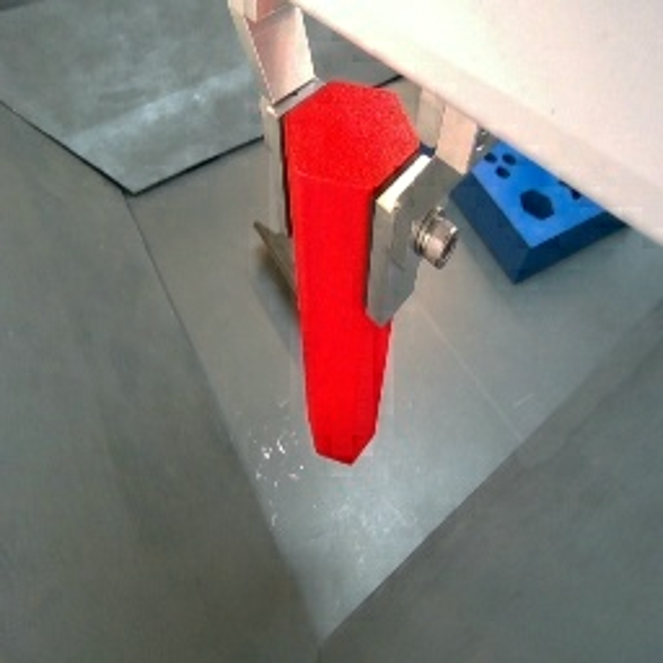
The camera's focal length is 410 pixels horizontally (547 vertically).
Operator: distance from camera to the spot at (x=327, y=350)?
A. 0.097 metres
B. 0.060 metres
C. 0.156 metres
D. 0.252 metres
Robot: C
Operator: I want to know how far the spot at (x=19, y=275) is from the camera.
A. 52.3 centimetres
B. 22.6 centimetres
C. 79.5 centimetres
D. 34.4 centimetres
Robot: D
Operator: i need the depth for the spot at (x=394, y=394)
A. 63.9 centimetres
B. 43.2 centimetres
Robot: B
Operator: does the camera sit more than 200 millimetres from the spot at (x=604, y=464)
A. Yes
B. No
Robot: A
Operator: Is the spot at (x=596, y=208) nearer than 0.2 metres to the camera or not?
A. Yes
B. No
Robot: B
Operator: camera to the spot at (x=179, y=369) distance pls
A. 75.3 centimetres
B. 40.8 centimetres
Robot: B
